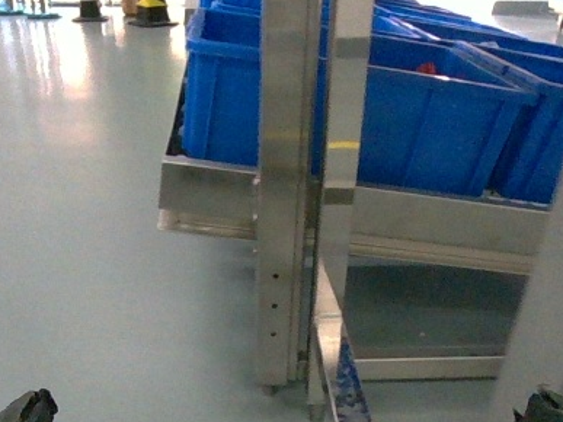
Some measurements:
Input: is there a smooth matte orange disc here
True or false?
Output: False.
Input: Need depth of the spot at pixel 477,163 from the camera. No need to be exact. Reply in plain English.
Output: Looks like 88 cm.
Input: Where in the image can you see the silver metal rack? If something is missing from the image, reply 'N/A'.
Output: 285,133
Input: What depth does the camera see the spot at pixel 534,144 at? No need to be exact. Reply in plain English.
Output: Somewhere near 87 cm.
